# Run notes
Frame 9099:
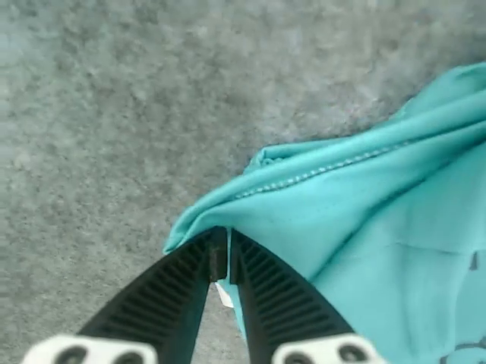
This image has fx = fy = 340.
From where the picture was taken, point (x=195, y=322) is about 101 millimeters away.
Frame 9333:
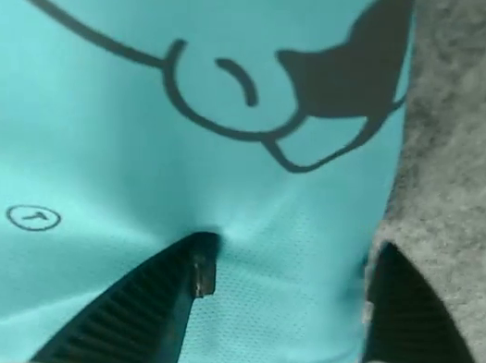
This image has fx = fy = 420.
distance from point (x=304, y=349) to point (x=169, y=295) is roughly 61 millimeters
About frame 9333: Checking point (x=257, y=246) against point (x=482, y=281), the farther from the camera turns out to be point (x=482, y=281).
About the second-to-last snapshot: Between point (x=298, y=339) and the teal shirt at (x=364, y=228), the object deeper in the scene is the teal shirt at (x=364, y=228).
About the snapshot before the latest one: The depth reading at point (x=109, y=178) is 132 millimeters.
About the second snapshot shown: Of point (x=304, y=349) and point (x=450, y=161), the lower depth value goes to point (x=450, y=161).
